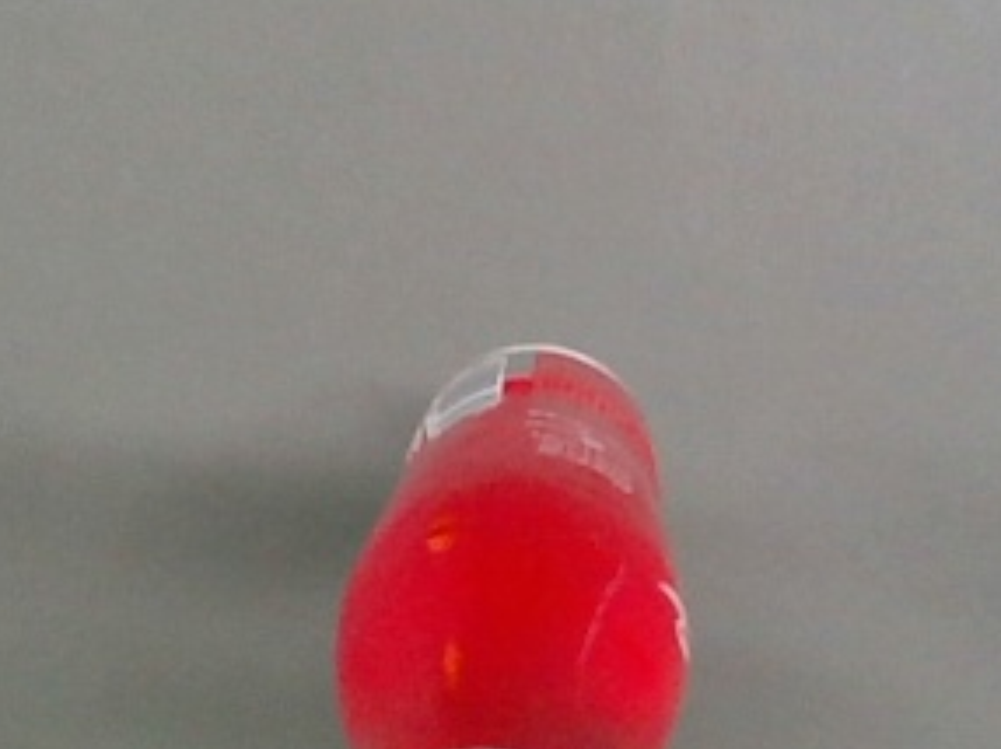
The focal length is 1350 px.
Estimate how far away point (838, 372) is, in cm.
43.6
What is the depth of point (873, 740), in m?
0.467
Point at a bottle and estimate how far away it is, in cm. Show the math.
Location: (512, 635)
Opposite edges: (347, 728), (669, 731)
Size in the image = √((669 - 347)² + (731 - 728)²) = 322 px
Real size ≈ 4.0 cm
Depth = focal length × real size / size in the image = 1350 × 4.0 / 322 = 16.8 cm
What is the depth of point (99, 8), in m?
0.415
